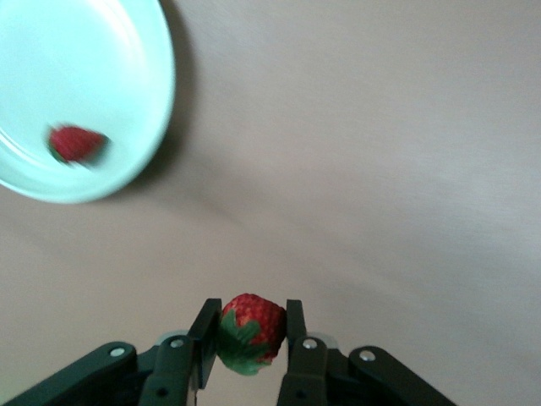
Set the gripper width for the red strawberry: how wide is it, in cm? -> 2.7
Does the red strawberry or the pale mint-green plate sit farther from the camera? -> pale mint-green plate
